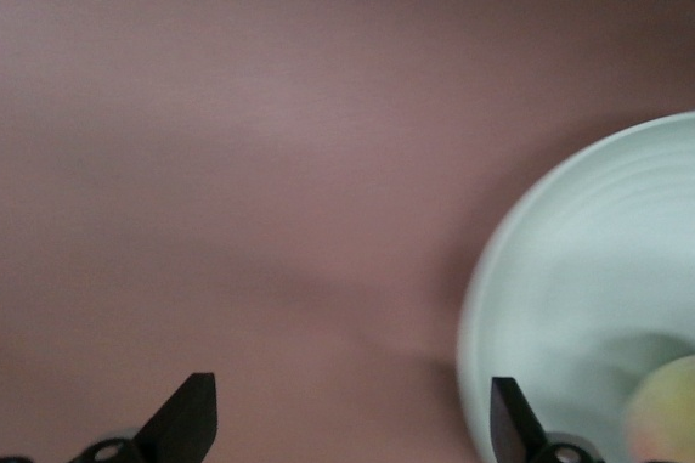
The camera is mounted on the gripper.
Which way should the green plate located at column 604, row 275 slide to get closer to the centre of the photo, left or right?
(A) right
(B) left
=> B
To set a cup down as far from the green plate located at column 604, row 275 as possible, which side of the image should it go on, right or left?
(A) left
(B) right
=> A
